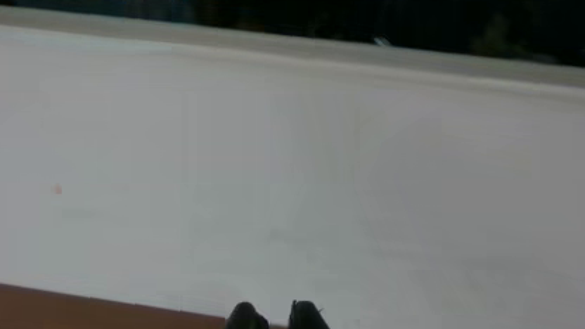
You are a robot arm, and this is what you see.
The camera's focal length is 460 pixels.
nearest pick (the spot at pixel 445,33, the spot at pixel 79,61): the spot at pixel 79,61
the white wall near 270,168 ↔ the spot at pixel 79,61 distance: 0.24 metres
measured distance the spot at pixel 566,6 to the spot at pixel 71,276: 0.72 metres
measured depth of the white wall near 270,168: 0.53 metres
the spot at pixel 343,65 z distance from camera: 0.48 metres
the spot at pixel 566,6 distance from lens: 0.56 metres
